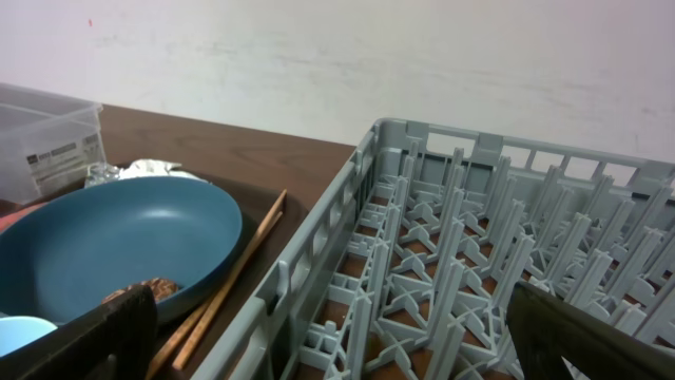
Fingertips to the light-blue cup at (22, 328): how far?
0.190 meters
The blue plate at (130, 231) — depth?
0.367 meters
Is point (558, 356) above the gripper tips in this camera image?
no
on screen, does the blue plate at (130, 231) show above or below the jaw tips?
above
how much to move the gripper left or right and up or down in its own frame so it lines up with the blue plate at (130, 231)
0.222 meters left / 0.124 meters down
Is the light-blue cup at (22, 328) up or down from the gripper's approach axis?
down
